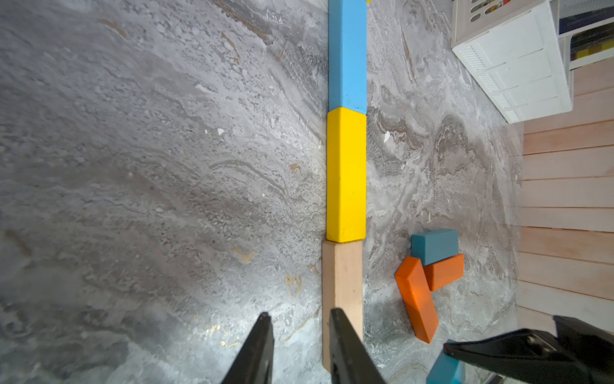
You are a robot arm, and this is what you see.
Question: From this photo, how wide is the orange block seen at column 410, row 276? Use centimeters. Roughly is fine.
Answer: 3 centimeters

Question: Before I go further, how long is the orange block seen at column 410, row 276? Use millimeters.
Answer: 90 millimeters

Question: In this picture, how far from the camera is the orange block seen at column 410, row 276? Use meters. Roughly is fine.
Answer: 0.21 meters

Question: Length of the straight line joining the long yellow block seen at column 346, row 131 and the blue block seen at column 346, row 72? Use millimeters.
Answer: 40 millimeters

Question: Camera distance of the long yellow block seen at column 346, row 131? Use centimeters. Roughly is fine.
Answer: 15 centimeters

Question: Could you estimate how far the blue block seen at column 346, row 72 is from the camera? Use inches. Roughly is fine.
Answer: 6 inches

